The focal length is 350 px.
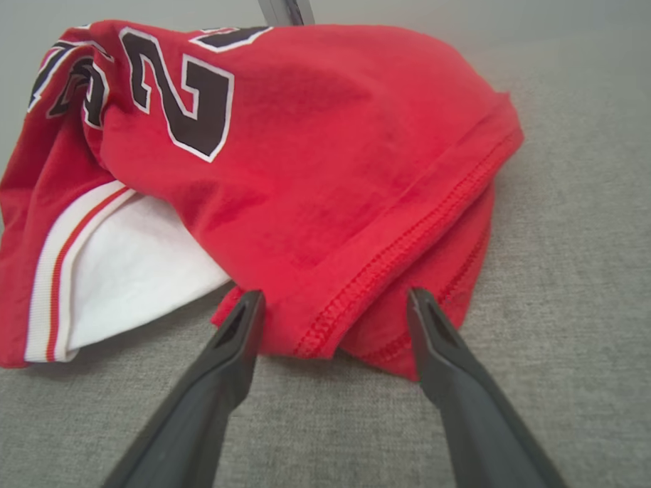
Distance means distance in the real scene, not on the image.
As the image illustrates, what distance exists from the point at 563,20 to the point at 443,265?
552mm

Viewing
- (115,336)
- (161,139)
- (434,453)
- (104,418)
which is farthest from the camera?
(161,139)

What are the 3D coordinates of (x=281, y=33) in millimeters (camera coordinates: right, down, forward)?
(-19, -91, 158)

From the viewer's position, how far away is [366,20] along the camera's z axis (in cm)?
53.4

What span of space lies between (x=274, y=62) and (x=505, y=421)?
0.145 metres

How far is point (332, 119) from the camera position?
14.1 cm

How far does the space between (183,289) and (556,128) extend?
0.191 metres

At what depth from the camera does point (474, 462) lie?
0.058m

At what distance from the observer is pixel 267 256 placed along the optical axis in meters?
0.128

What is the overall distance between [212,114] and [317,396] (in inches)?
5.18

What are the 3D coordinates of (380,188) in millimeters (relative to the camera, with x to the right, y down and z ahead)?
(19, -19, 124)

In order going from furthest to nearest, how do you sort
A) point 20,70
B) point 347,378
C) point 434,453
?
point 20,70 > point 347,378 > point 434,453

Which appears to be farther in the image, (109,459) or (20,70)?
(20,70)

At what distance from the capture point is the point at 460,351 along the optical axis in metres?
0.075

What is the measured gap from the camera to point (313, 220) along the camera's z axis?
0.128 m

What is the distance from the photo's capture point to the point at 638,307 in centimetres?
10.1

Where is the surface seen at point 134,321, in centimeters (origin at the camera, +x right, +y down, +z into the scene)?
(-7.9, 3.2, 14.4)

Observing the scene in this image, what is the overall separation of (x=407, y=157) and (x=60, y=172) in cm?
17.0

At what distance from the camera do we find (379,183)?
0.409 ft

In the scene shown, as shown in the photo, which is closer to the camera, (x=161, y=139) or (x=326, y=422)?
(x=326, y=422)

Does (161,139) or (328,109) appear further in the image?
(161,139)

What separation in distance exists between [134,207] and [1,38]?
0.740 metres

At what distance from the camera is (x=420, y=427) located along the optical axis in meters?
0.096
